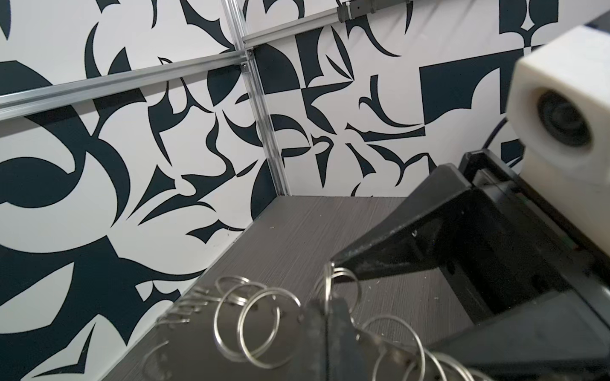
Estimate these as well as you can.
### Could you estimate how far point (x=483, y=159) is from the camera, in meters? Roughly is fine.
Roughly 0.15 m

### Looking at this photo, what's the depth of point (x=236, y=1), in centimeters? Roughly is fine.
Roughly 76 cm

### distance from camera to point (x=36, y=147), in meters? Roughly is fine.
Roughly 0.46 m

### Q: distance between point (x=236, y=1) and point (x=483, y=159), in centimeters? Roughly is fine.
Roughly 82 cm

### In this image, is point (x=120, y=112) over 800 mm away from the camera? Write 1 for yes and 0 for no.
0

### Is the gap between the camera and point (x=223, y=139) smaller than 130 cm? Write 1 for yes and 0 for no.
1

